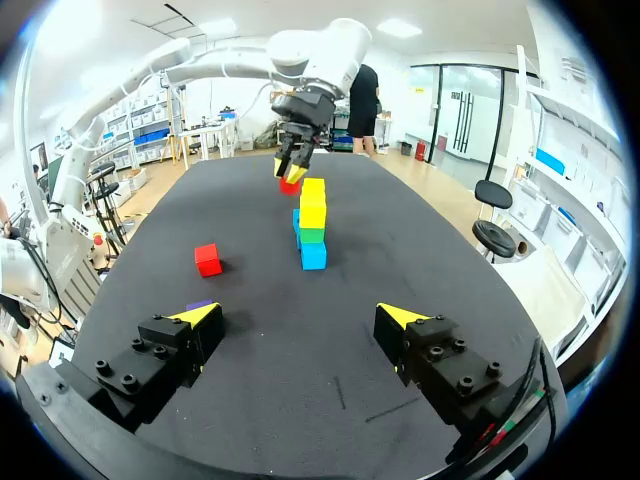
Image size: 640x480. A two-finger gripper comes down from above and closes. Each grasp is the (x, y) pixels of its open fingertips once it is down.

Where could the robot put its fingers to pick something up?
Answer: [[292, 212], [330, 213]]

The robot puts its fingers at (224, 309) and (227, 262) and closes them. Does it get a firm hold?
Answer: No

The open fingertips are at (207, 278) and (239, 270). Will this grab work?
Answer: No

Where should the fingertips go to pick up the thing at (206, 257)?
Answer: [[192, 269], [228, 261]]

